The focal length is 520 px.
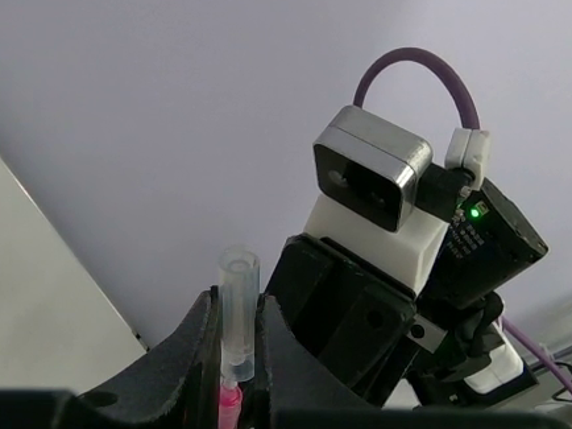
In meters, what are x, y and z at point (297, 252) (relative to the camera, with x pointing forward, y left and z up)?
(0.217, -0.005, -0.016)

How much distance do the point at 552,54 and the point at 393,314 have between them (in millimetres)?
718

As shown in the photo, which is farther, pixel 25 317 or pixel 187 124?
pixel 187 124

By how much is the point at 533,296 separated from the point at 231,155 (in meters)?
0.555

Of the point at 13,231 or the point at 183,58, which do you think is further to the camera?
the point at 183,58

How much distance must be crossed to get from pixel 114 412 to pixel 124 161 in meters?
0.753

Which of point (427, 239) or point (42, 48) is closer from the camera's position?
point (427, 239)

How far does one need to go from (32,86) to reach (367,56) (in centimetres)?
48.6

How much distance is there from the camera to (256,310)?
14.4 cm

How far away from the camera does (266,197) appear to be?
31.59 inches

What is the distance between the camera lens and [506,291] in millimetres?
869

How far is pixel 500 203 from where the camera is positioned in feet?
0.882

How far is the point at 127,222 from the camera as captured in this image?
2.629ft

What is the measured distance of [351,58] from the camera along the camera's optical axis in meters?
0.754

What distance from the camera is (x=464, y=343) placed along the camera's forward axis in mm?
325

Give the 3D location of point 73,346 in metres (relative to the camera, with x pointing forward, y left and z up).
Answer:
(0.634, 0.271, -0.168)

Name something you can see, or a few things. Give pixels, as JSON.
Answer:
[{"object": "red pen", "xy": [226, 404]}]

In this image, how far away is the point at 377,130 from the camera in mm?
203
